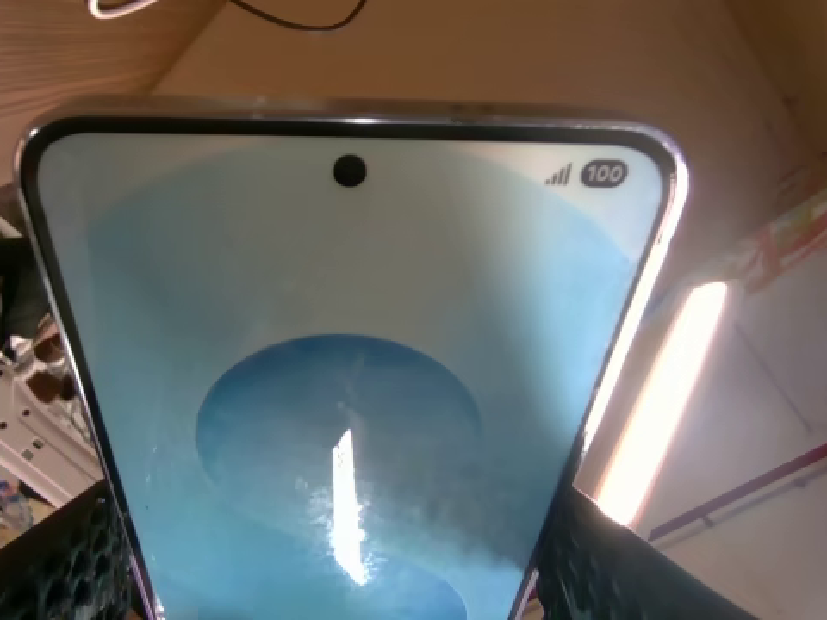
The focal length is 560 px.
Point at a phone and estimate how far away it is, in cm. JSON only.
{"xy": [354, 281], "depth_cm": 6.8}
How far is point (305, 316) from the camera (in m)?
0.070
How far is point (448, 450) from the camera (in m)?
0.082
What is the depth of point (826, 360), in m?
1.918
